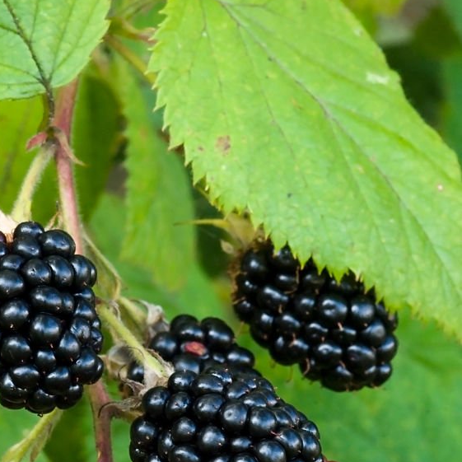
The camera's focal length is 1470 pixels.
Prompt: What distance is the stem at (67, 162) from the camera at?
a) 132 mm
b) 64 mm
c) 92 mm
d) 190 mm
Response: d

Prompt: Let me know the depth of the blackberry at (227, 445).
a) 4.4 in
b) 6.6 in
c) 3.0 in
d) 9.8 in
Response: b

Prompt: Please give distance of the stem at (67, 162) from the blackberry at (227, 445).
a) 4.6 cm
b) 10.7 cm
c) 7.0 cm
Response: a

